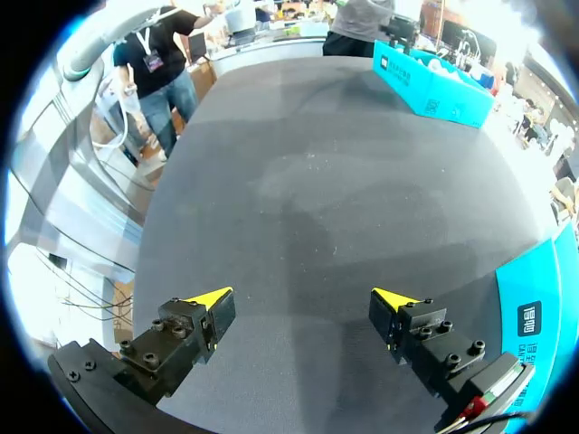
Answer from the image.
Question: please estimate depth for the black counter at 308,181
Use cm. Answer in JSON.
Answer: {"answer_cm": 29.6}

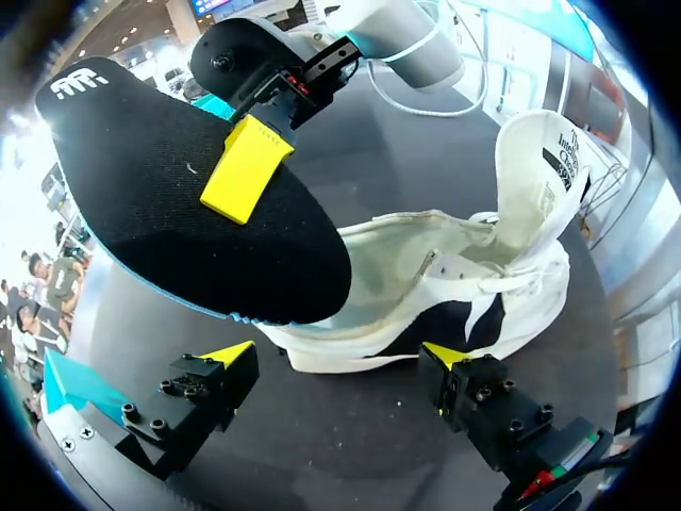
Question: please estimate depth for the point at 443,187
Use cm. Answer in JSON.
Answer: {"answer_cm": 27.1}

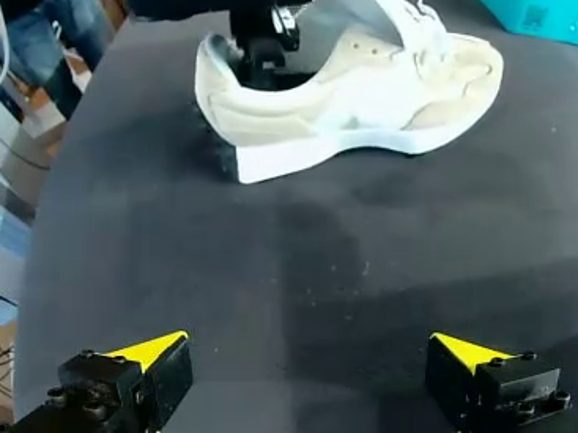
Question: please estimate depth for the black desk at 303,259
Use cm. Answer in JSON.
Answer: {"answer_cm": 25.0}

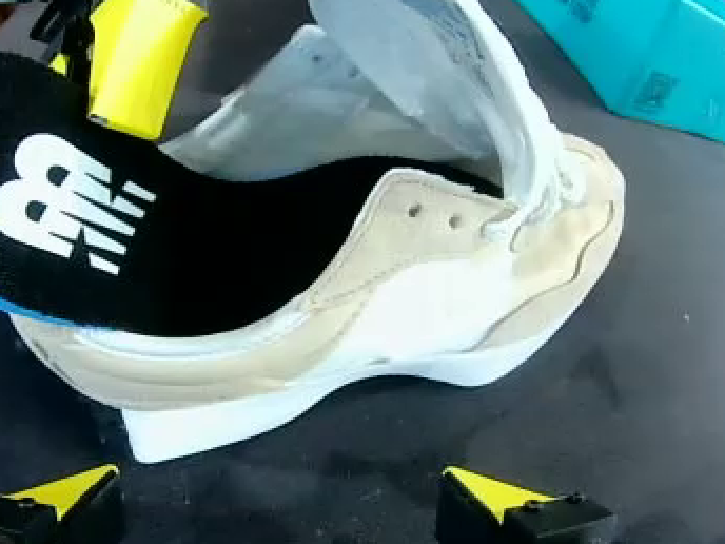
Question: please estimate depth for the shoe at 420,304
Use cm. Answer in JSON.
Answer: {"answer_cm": 13.5}

